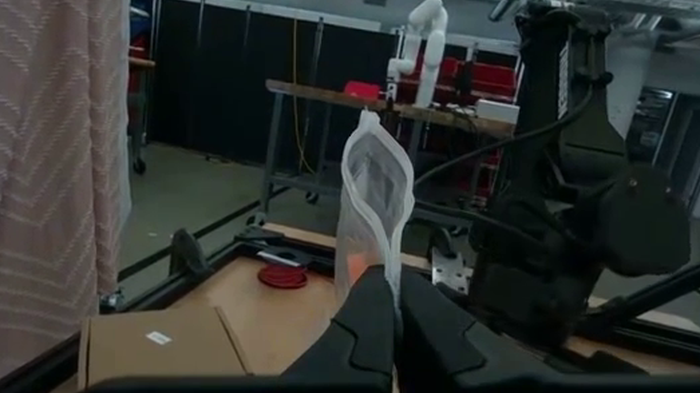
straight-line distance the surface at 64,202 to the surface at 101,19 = 0.5 metres
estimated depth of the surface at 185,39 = 4.5 metres
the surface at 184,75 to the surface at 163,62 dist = 0.3 metres
